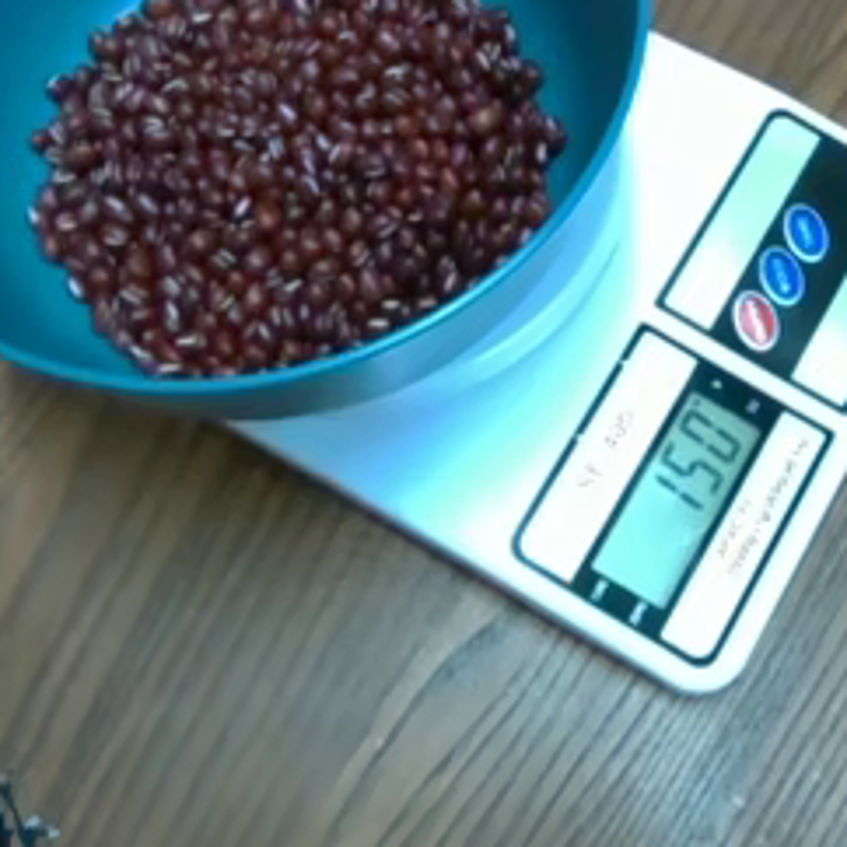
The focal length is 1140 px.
To slide the display away from the centre of the photo, which side of it should I push, right or left?
Answer: Left
If this image were projected onto a see-through screen, is the white scale at x=614, y=460 on the left or right for viewers behind the screen?
Answer: Left
